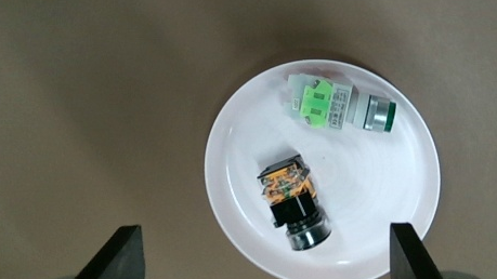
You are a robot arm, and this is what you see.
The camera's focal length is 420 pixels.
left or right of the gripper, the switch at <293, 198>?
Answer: right
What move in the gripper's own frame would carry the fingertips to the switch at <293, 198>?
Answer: 12 mm to the right / 49 mm down / 150 mm forward
